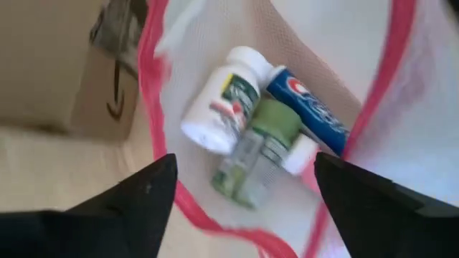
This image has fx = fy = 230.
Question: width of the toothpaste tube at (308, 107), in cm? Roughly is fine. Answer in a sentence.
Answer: A grasp on the toothpaste tube at (308, 107) requires a jaw opening of about 3 centimeters.

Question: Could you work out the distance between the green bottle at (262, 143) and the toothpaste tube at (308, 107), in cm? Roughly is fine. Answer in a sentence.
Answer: From the green bottle at (262, 143) to the toothpaste tube at (308, 107) it is 6 centimeters.

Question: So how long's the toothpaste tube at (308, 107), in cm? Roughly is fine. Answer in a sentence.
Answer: In the real world, the longest dimension of the toothpaste tube at (308, 107) is about 9 centimeters.

